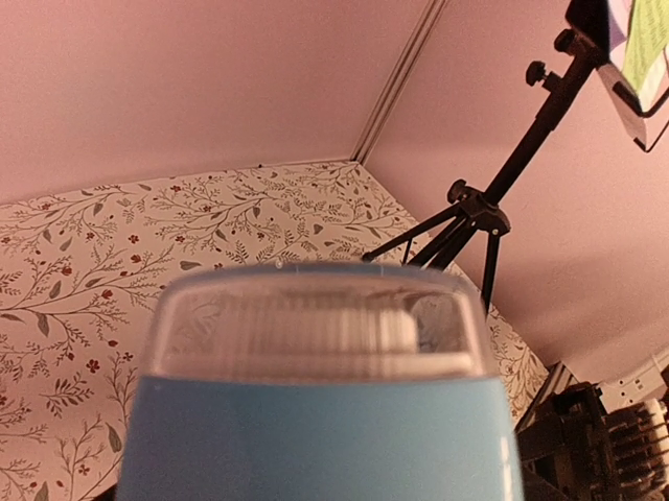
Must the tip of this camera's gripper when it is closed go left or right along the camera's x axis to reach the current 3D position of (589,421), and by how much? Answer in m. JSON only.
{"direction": "right", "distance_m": 0.141}

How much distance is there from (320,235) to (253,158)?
0.234 m

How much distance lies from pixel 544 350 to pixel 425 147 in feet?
1.813

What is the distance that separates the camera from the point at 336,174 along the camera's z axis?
0.835 meters

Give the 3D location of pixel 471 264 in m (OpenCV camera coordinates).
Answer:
(0.326, 0.044, 0.783)

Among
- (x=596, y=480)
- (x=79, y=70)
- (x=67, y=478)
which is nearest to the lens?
(x=596, y=480)

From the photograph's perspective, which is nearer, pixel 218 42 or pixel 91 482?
pixel 91 482

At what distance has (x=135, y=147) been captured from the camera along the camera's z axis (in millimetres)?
537

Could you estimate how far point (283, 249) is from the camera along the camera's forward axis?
0.595 m

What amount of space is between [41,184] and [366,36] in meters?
0.682

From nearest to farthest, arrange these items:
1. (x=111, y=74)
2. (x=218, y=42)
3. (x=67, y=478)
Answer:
1. (x=67, y=478)
2. (x=111, y=74)
3. (x=218, y=42)

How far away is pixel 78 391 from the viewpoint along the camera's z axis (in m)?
0.308

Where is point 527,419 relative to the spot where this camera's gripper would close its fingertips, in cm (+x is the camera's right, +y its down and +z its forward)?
(34.9, 25.8, 42.5)

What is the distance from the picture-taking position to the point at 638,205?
1.616 feet

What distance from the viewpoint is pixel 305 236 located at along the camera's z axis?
2.099 ft

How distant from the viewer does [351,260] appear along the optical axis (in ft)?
2.106

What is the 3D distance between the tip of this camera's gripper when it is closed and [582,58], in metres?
0.331

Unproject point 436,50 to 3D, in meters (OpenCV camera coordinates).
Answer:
(0.246, -0.459, 0.726)

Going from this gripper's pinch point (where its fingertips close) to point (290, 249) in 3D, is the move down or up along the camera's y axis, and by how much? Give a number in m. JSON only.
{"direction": "up", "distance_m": 0.045}

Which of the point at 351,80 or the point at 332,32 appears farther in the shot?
the point at 351,80

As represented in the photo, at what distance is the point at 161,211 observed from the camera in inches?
21.47

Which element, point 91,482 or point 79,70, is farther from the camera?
point 79,70

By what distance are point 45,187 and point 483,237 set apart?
87.5 cm

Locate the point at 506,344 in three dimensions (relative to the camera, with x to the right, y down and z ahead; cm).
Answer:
(35.0, 19.9, 63.7)

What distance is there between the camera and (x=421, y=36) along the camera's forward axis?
0.723m

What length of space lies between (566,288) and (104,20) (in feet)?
3.076

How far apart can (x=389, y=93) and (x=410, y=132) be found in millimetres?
111
